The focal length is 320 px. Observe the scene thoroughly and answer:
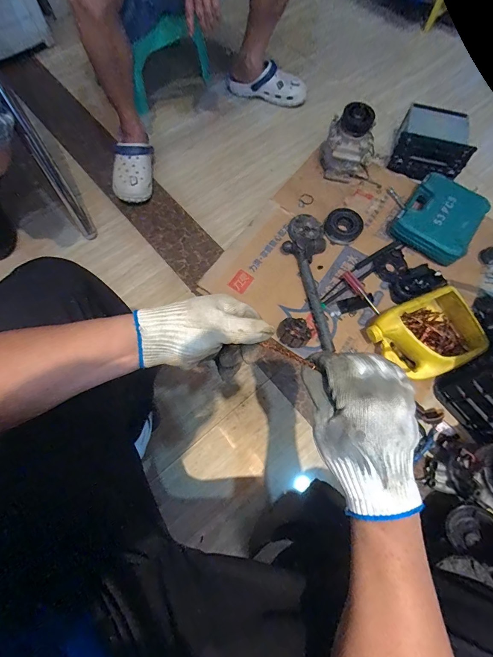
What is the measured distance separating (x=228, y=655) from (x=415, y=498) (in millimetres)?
239

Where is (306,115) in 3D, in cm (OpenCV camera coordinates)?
(21.9, -76.8, 116.9)

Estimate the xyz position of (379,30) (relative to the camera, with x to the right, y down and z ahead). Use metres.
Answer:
(0.601, -1.344, 1.460)

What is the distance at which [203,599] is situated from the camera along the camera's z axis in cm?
34.7

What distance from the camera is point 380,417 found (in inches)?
9.72

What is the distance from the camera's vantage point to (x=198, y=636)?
1.048ft

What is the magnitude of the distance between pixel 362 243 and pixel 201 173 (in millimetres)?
569

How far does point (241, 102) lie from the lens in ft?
3.91

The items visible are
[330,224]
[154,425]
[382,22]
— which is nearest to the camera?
[154,425]

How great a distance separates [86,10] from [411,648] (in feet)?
3.71

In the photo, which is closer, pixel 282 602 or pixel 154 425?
pixel 282 602

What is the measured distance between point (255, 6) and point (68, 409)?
49.78 inches

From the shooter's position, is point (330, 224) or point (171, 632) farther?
point (330, 224)

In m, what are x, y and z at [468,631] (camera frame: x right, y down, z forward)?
(0.193, 0.263, 0.281)

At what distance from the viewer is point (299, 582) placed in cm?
35.6

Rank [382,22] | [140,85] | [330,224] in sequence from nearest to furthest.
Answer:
[330,224] < [140,85] < [382,22]

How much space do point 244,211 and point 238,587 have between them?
905mm

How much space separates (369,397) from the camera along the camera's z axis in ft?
0.82

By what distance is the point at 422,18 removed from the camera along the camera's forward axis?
1.44m

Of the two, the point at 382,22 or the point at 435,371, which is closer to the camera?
the point at 435,371

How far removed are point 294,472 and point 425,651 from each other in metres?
0.51

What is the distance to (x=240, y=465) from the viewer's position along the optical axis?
28.66 inches

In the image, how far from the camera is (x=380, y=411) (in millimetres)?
247
